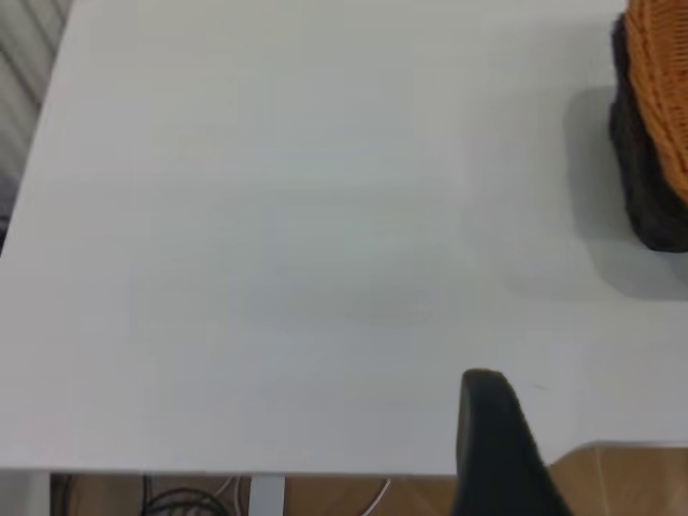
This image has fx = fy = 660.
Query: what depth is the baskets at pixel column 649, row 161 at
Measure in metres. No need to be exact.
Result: 0.46
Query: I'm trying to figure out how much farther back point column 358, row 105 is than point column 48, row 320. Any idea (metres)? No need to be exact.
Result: 0.08
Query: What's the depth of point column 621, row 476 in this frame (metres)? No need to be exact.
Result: 1.39
